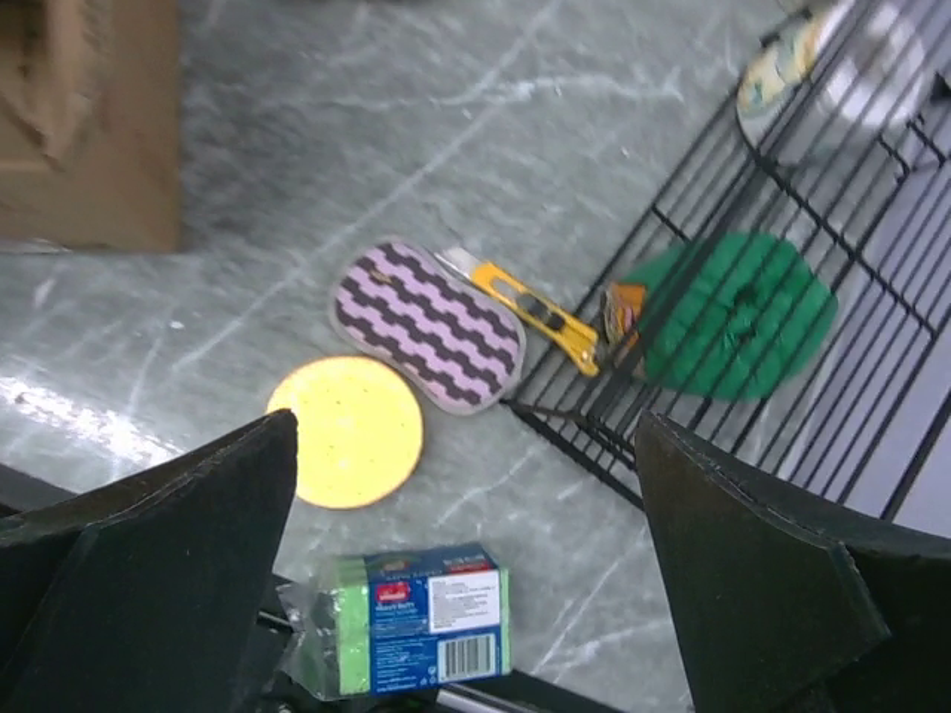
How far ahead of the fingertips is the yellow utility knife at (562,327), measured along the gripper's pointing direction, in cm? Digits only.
23.2
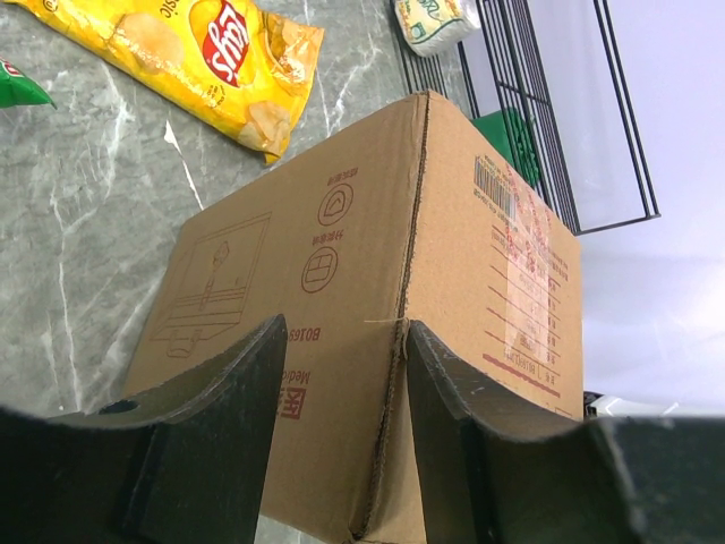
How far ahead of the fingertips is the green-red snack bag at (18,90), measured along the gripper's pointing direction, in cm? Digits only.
15.3
